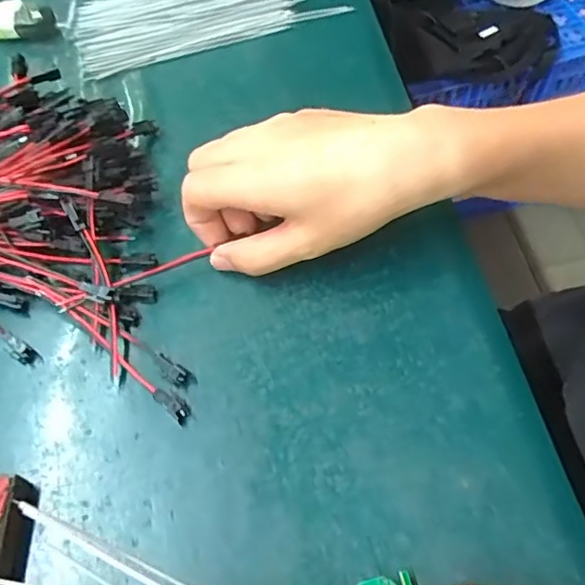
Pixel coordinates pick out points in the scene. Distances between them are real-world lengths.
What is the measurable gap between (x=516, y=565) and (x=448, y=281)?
131mm

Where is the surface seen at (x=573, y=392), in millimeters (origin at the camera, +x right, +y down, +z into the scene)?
(178, 63, 396)

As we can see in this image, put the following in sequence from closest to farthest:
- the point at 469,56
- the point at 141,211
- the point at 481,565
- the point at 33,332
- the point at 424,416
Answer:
the point at 481,565, the point at 424,416, the point at 33,332, the point at 141,211, the point at 469,56

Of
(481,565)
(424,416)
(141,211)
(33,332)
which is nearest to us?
(481,565)

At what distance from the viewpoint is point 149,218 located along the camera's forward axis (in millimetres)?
348

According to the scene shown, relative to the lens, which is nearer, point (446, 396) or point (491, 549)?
point (491, 549)

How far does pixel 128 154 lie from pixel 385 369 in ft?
0.64

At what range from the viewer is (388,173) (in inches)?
10.77

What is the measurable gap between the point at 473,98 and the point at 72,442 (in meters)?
0.77

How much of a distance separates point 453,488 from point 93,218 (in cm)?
22.1

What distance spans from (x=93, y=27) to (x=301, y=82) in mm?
158

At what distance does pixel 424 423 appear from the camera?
28.3 cm

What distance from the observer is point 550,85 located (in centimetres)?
90.3

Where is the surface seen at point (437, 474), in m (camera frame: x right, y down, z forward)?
(0.063, 0.079, 0.273)

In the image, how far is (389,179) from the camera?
274 mm

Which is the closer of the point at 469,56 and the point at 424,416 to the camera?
the point at 424,416

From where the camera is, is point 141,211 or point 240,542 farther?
point 141,211

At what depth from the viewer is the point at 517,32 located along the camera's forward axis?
85.6cm

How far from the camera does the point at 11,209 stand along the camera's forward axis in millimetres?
318

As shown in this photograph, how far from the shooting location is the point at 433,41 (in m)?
0.82

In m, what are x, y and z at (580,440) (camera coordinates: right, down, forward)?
(0.167, 0.085, 0.364)

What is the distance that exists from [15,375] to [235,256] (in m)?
0.12

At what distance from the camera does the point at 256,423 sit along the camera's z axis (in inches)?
11.32
